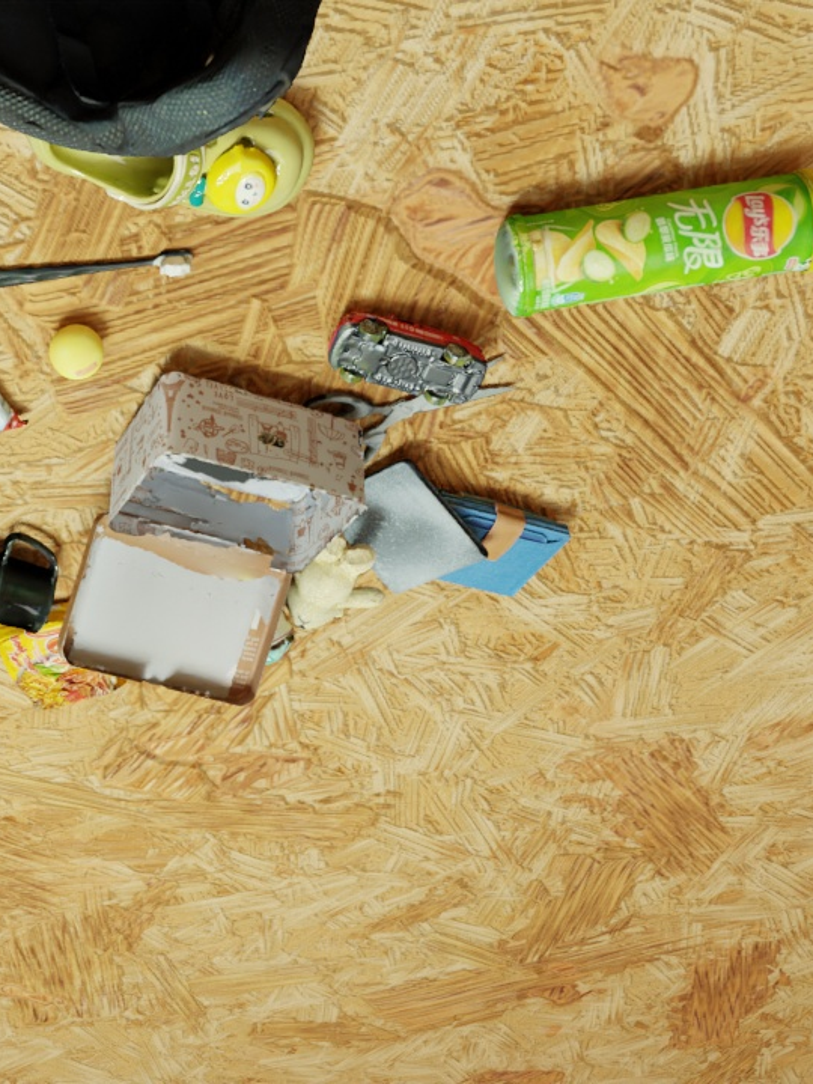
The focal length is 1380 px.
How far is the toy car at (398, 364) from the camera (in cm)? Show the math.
Edges: (333, 336), (483, 380)
Actual size ≈ 11.8 cm
Size in pixels = sqrt((483 - 333)^2 + (380 - 336)^2) = 156 px
Distance from the camera = focal length * actual size / size in pixels = 1380 * 11.8 / 156 = 104.4 cm
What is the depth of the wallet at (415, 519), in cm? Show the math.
Edges: (368, 476), (445, 575)
Actual size ≈ 10.6 cm
Size in pixels = sqrt((445 - 368)^2 + (575 - 476)^2) = 125 px
Distance from the camera = focal length * actual size / size in pixels = 1380 * 10.6 / 125 = 117.0 cm
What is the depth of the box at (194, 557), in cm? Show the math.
Edges: (264, 397), (177, 690)
Actual size ≈ 24.7 cm
Size in pixels = sqrt((264 - 177)^2 + (690 - 397)^2) = 306 px
Distance from the camera = focal length * actual size / size in pixels = 1380 * 24.7 / 306 = 111.4 cm
